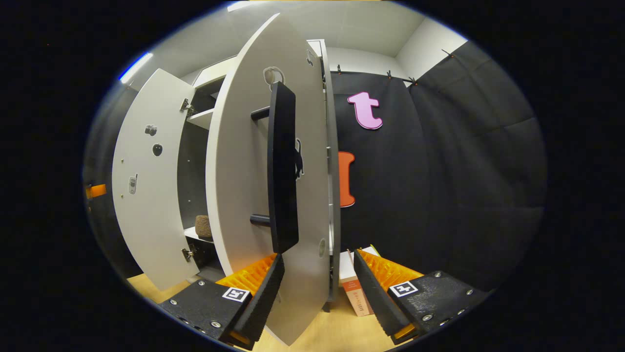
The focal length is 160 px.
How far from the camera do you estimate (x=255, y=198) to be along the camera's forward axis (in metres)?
0.148

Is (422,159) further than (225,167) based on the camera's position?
Yes

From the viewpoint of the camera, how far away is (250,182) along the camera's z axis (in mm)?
143

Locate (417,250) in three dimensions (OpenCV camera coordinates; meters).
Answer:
(0.680, 0.523, 0.755)

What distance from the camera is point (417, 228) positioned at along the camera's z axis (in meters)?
0.775

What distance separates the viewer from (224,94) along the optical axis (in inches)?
4.37

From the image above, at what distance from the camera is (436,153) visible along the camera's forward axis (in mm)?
729

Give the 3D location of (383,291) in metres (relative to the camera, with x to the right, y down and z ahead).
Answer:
(0.044, 0.079, 0.067)

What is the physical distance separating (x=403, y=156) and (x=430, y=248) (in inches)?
27.62

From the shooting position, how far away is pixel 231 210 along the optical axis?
0.119 meters

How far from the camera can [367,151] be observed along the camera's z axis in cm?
87.5

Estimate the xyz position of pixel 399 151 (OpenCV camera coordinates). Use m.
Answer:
(0.524, -0.193, 0.835)

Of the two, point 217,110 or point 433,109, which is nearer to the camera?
point 217,110

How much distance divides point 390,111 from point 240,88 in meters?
1.018

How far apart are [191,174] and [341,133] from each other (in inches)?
32.74

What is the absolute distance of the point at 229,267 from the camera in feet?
0.342

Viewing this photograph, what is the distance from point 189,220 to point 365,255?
0.629m

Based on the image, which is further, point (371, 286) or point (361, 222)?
point (361, 222)

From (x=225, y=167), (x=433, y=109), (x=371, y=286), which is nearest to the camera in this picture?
(x=371, y=286)

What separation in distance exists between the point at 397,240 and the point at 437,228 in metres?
0.278

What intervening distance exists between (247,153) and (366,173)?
2.711 ft

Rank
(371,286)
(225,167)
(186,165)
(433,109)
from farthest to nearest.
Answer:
1. (433,109)
2. (186,165)
3. (225,167)
4. (371,286)

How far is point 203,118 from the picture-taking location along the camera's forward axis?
0.448 meters
